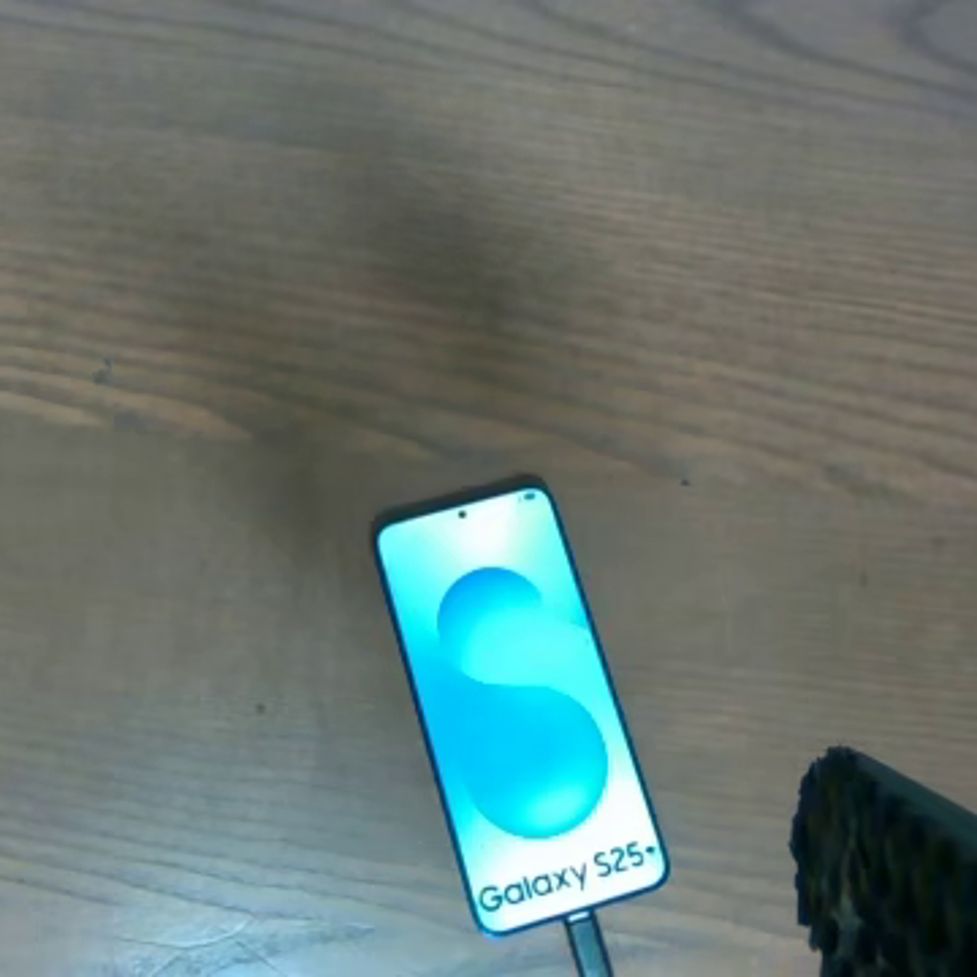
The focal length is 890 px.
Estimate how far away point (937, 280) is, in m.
0.40
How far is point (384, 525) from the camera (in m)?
0.36
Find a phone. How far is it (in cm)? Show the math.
Location: (552, 823)
Opposite edges: (451, 495), (577, 910)
Size in the image = sqrt((577 - 451)^2 + (910 - 495)^2) = 434 px
True size ≈ 16.2 cm
Depth = focal length * true size / size in the image = 890 * 16.2 / 434 = 33.2 cm
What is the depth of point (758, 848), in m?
0.33
